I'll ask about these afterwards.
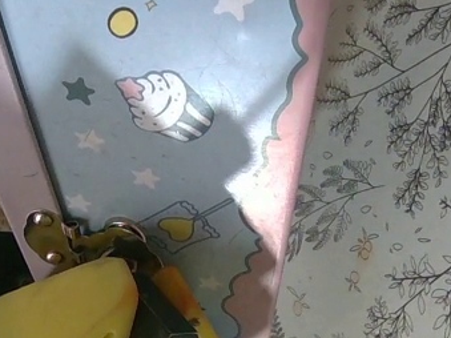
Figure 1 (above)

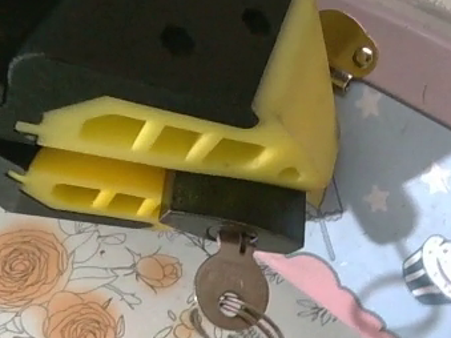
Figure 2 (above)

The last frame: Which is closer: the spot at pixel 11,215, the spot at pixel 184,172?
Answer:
The spot at pixel 184,172 sits closer.
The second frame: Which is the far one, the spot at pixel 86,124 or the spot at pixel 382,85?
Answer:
The spot at pixel 382,85, I'd say.
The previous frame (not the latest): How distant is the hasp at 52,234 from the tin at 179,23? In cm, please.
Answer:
About 6.3 centimetres, straight-line.
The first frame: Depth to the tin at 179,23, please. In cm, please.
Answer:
Somewhere near 9.2 centimetres.
